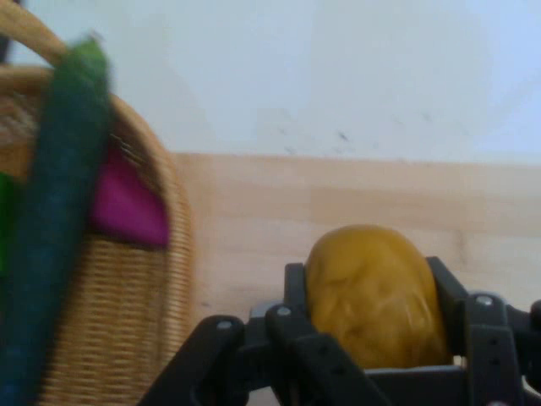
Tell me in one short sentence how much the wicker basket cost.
I can't tell the basket's price from the photo.

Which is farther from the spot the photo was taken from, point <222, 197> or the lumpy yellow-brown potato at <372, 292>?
point <222, 197>

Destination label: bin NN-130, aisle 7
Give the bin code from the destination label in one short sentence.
The bin code is NN-130.

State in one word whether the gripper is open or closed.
Closed

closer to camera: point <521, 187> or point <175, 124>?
point <521, 187>

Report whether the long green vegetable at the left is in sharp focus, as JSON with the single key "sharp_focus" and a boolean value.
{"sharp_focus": false}

